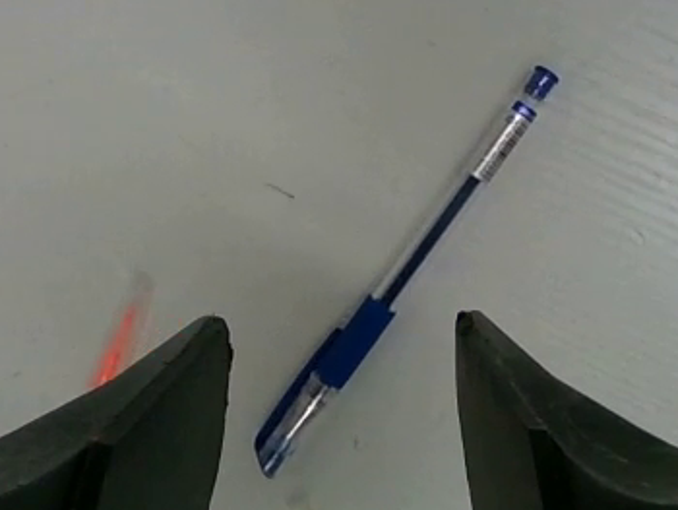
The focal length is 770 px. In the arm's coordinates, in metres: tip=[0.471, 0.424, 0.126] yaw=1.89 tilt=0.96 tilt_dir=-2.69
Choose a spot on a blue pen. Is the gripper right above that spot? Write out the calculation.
Blue pen: pixel (421, 247)
Where the gripper would land: (408, 312)
Offset right in the picture ≈ 0.005 m
Offset up in the picture ≈ 0.021 m
Picture right, in the arm's axes = (cos(yaw), sin(yaw)) = (cos(1.89), sin(1.89)) = (-0.314, 0.949)
Picture up, in the arm's axes = (-sin(yaw), cos(yaw)) = (-0.949, -0.314)
Move = offset right × picture right + offset up × picture up = 0.005 × (-0.314, 0.949) + 0.021 × (-0.949, -0.314) = (-0.021, -0.002) m
Target = tip + move = (0.471, 0.424) + (-0.021, -0.002) = (0.450, 0.422) m
Distance to move = √((-0.021)² + (-0.002)²) = 0.021 m
Lined up (within 0.02 m)? 0.021 ≥ 0.02, so no
